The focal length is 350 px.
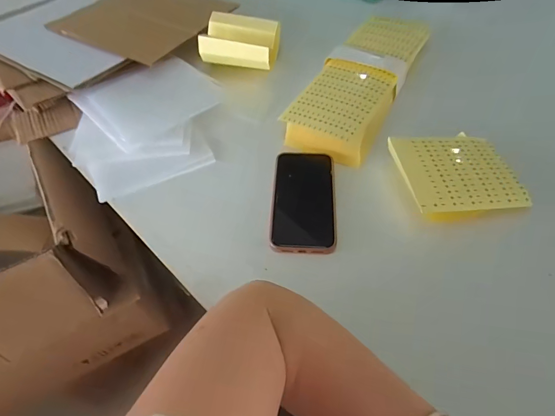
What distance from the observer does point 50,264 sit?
1.803 feet

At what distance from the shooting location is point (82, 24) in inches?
23.40

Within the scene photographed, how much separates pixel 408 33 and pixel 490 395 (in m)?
0.564

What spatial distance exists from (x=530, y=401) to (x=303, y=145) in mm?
420

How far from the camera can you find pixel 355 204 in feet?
1.482

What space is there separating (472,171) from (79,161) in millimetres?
517

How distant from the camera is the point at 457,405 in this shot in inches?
19.85

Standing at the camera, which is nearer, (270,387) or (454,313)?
(270,387)

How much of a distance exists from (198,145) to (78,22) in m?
0.328

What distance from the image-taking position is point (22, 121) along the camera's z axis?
21.22 inches

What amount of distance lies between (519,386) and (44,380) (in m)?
0.795

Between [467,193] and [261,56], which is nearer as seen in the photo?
[467,193]

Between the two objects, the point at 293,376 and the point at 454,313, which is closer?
the point at 293,376

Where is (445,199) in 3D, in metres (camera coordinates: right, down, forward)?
(0.192, -0.010, 0.405)

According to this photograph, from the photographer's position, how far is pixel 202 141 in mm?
507

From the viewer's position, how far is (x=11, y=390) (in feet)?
2.125

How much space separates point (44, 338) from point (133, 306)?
0.556 ft

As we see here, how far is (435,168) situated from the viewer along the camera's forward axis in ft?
1.409

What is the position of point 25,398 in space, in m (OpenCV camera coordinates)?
(-0.477, 0.361, 0.669)

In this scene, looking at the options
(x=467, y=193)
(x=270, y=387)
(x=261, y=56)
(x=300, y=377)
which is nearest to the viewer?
(x=270, y=387)

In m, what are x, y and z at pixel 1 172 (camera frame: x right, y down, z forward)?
(-0.553, -0.071, 0.708)

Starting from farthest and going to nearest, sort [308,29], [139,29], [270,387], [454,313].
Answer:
1. [308,29]
2. [139,29]
3. [454,313]
4. [270,387]

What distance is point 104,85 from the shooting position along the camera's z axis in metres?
0.522
